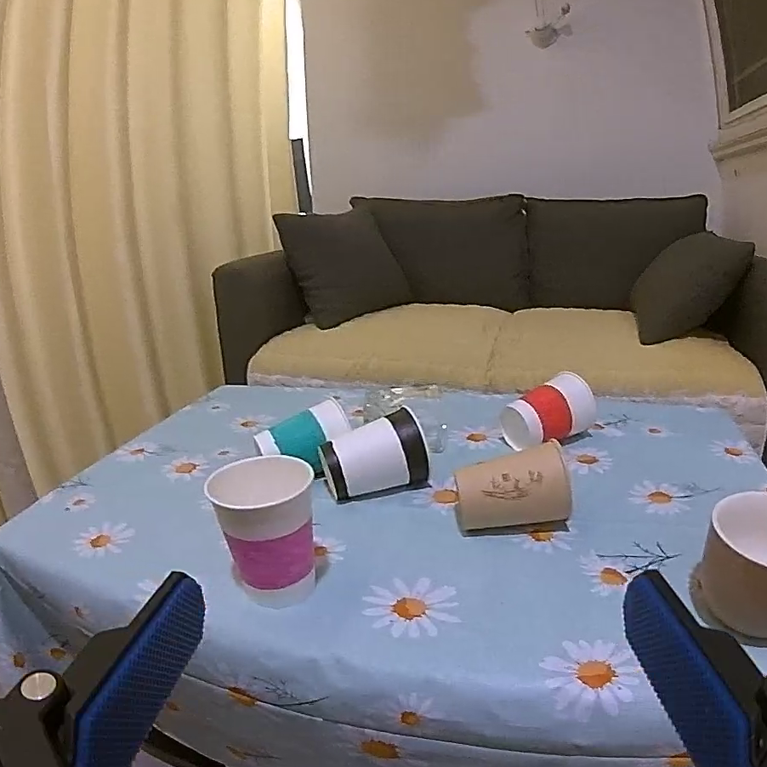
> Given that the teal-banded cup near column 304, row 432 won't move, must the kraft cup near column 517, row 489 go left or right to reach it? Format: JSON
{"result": "left"}
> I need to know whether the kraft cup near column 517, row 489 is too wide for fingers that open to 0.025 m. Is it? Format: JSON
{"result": true}
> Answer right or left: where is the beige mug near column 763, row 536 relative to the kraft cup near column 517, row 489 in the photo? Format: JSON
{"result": "right"}
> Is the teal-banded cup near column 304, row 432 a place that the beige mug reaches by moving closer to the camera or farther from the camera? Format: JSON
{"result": "farther"}
